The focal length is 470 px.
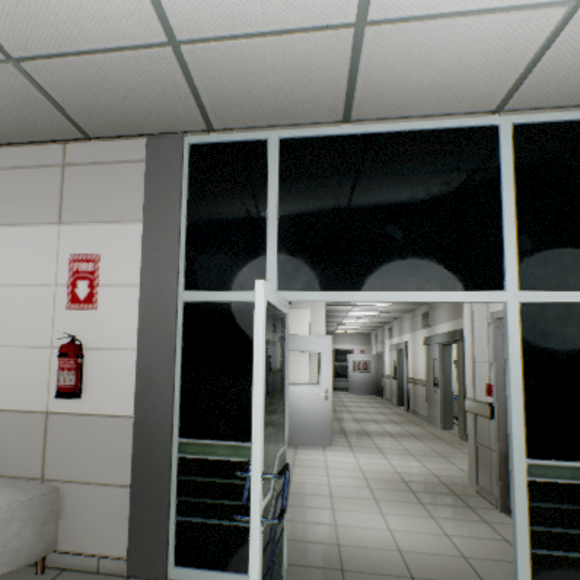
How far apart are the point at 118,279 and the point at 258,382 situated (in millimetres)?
1681

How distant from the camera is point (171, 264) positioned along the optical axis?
3.45 meters

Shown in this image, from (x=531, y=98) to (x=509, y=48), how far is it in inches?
24.9

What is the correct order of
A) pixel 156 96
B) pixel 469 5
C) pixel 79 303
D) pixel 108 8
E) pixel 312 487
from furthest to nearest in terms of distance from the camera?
pixel 312 487 → pixel 79 303 → pixel 156 96 → pixel 469 5 → pixel 108 8

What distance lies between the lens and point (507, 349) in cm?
331

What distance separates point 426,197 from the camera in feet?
11.5

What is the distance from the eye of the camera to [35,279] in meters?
3.50

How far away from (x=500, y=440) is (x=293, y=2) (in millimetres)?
4896

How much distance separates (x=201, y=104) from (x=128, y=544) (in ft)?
10.4

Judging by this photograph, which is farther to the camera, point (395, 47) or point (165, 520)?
point (165, 520)

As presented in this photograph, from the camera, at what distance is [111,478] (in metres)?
3.24

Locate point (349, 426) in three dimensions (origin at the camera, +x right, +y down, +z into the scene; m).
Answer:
(1.38, 3.43, 11.85)

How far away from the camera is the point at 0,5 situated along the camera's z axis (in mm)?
2211

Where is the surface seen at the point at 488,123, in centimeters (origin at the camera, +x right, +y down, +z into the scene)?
(134, -115, 355)

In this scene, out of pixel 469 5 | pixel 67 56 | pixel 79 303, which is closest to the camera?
pixel 469 5

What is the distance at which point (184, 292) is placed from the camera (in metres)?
3.44

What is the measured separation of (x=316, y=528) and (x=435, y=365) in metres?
9.17

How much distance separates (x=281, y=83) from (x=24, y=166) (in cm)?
226

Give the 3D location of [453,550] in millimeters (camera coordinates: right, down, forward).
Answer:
(1354, 2221, 4119)

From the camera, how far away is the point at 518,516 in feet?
10.3

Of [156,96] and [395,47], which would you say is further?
[156,96]

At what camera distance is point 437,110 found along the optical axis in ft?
11.3

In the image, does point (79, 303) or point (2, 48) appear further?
point (79, 303)
